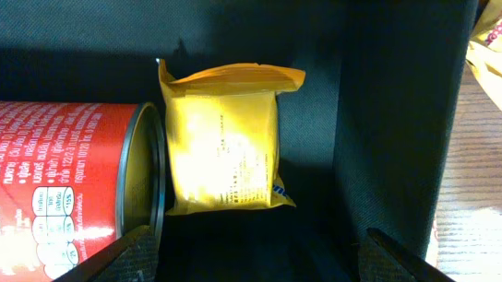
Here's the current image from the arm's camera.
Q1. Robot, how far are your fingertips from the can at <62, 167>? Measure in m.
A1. 0.061 meters

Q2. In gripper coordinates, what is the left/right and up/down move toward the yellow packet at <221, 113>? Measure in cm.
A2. left: 1.3 centimeters and up: 2.8 centimeters

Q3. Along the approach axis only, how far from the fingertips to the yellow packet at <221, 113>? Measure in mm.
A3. 41 millimeters

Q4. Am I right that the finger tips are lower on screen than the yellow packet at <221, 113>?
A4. yes

